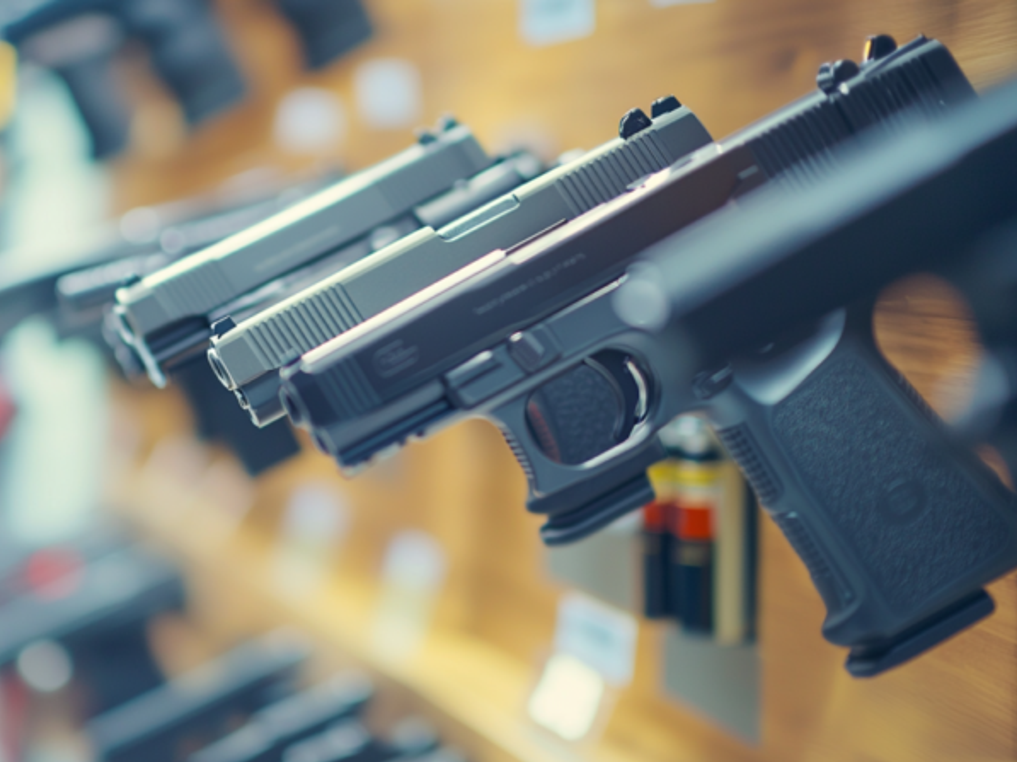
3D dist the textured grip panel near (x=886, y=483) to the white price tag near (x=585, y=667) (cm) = 26
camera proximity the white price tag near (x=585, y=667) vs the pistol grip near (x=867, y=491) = pistol grip
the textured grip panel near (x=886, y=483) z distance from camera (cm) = 31
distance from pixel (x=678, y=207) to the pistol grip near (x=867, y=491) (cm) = 9
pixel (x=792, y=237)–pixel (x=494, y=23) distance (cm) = 34
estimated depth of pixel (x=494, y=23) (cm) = 56
